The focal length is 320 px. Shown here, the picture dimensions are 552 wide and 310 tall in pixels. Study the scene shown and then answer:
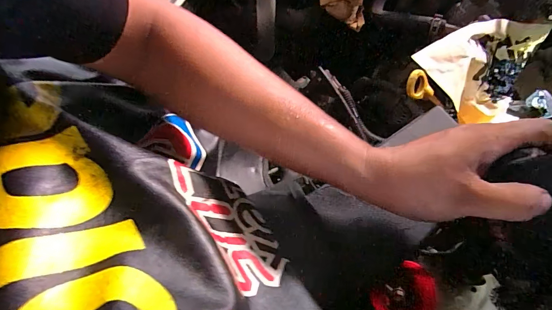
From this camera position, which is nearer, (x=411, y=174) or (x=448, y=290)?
(x=411, y=174)

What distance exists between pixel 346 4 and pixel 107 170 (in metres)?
0.440

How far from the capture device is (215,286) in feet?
0.741

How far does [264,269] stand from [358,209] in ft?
0.366

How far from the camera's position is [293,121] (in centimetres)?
26.7

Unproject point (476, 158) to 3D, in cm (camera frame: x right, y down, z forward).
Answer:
(13.7, 0.2, 21.2)

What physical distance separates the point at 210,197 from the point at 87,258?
9.7 centimetres

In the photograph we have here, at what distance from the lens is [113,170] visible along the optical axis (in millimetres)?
258

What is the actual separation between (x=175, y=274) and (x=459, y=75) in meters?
0.369

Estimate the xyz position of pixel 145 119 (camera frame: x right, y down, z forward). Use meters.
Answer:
(-0.131, -0.037, 0.340)

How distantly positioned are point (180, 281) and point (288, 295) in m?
0.086

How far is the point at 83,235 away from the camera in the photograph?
0.779 ft

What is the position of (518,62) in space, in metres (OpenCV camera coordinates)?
(0.366, -0.139, 0.461)

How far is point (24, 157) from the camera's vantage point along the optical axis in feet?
0.851

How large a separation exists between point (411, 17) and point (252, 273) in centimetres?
45.9

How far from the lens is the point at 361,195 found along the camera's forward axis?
0.256 metres

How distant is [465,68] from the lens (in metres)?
0.371

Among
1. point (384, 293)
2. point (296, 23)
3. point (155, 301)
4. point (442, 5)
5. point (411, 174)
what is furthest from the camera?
point (296, 23)

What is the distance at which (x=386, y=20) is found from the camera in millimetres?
525

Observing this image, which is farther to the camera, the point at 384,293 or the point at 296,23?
the point at 296,23

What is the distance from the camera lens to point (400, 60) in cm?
54.9

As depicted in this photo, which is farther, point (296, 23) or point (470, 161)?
point (296, 23)

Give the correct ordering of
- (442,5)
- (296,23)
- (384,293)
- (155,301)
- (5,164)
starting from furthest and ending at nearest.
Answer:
(296,23) > (442,5) > (384,293) > (5,164) > (155,301)
